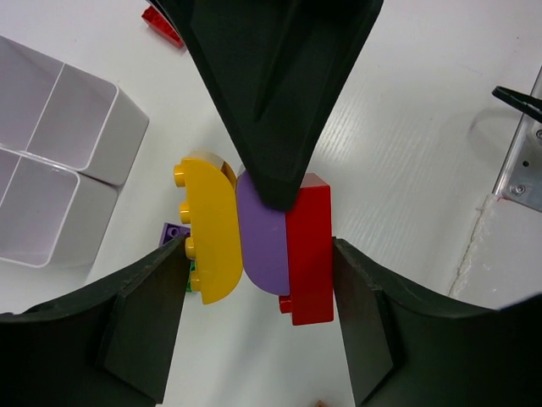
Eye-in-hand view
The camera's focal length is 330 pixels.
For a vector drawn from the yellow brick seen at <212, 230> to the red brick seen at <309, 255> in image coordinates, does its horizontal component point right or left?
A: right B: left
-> A: right
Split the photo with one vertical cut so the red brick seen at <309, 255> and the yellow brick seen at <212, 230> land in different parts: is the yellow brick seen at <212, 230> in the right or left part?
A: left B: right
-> A: left
